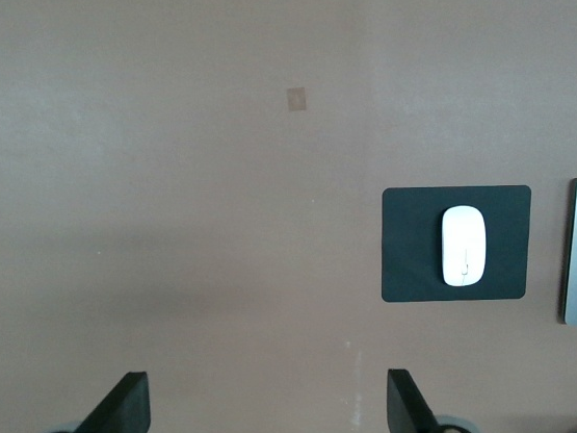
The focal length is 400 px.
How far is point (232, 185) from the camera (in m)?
0.549
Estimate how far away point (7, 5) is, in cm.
51.4
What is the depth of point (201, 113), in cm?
53.4
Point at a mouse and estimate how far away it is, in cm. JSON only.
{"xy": [464, 228], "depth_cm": 54.3}
